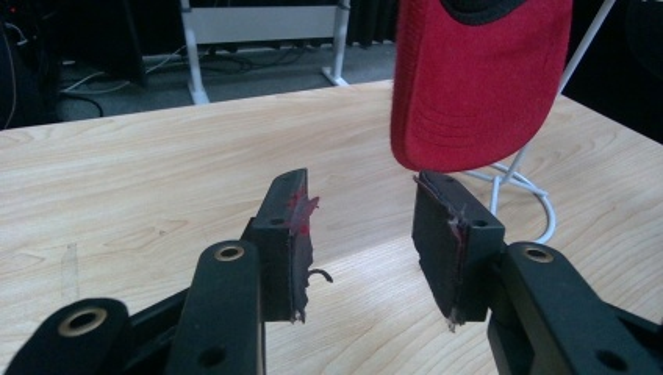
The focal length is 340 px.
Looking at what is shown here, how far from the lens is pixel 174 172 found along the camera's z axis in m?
0.33

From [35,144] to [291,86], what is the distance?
1.55 metres

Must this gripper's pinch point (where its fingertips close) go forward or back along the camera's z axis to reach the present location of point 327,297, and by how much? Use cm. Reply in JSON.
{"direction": "forward", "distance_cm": 13.6}

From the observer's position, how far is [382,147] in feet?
1.32

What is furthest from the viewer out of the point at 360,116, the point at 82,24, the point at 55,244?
the point at 82,24

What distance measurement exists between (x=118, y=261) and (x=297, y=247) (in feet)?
0.75

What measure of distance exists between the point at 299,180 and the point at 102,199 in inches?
10.62

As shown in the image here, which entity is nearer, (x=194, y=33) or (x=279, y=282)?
(x=279, y=282)

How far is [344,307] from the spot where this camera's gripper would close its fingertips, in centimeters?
15.6

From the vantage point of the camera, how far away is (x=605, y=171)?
1.385ft

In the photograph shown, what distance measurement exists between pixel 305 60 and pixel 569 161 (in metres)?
1.88

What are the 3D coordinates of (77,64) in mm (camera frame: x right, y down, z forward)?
(-1297, -629, 1718)

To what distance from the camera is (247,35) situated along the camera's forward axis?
1.57 m

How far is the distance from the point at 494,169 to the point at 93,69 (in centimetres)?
200.1

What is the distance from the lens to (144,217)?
0.930 ft

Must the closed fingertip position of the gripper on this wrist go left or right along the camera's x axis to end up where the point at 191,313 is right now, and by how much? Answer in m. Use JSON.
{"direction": "left", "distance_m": 0.033}

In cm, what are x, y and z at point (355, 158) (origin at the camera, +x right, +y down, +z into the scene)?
(2.7, -3.3, 38.1)

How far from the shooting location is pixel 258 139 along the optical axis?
0.39m

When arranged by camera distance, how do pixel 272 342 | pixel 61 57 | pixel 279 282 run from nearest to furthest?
pixel 279 282 < pixel 272 342 < pixel 61 57

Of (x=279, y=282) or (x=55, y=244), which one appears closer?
(x=279, y=282)

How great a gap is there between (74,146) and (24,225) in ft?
0.36

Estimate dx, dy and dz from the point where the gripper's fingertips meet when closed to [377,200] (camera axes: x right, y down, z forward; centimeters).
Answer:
(3.5, 1.1, 22.2)

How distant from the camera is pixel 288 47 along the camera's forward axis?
86.28 inches

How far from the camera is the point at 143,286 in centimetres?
23.8

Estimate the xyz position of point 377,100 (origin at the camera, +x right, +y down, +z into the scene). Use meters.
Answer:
(0.067, -0.127, 0.496)

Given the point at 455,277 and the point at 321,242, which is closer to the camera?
the point at 455,277

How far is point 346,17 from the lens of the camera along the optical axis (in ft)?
5.45
